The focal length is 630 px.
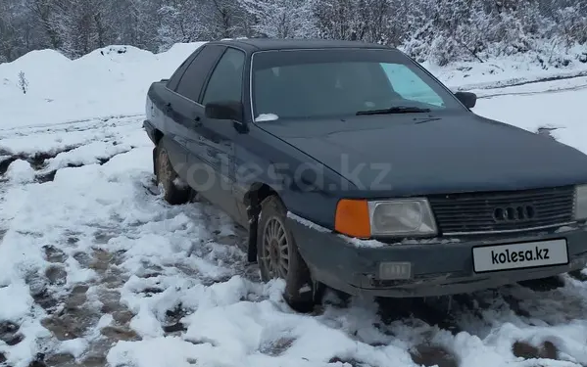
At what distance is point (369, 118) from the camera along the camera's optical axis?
393cm

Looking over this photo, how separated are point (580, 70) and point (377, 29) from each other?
663 centimetres

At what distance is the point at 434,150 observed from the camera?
130 inches

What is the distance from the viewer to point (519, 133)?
380 centimetres

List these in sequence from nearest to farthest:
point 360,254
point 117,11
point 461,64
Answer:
point 360,254 → point 461,64 → point 117,11

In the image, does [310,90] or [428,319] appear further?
[310,90]

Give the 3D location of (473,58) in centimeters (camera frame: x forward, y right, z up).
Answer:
(1606, 455, 317)

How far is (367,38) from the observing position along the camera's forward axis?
61.1ft

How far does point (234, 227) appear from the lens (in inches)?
194

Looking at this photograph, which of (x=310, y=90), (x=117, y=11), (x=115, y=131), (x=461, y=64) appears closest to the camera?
(x=310, y=90)

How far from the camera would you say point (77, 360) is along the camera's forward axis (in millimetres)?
2995

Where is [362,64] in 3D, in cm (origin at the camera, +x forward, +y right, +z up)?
(438, 47, 83)

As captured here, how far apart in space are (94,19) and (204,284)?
43.4 metres

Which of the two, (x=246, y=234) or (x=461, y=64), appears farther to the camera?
(x=461, y=64)

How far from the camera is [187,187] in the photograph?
5.37 metres

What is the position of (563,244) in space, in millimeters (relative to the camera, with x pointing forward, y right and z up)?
(3043, 1282, -288)

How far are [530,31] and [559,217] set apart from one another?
1496 centimetres

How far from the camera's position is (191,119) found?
4720mm

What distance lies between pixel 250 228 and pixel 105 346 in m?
1.14

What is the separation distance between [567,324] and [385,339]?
0.93m

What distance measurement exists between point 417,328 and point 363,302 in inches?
15.3

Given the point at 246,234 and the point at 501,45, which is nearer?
the point at 246,234

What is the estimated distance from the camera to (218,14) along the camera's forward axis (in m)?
39.8
